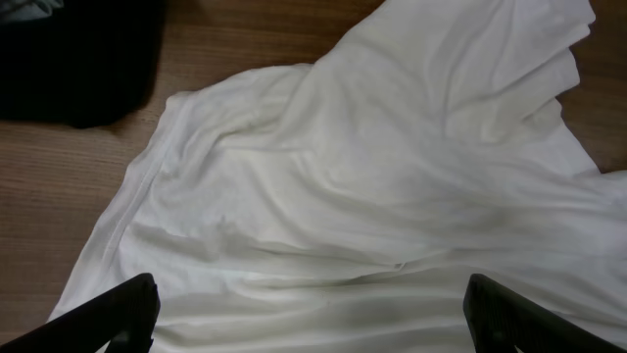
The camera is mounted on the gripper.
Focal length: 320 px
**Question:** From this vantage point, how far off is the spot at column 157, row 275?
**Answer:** roughly 23.2 cm

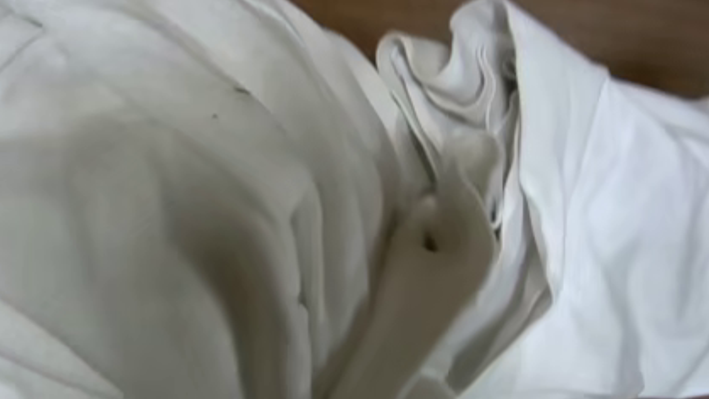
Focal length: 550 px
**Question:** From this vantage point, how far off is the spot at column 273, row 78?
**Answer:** roughly 16.8 cm

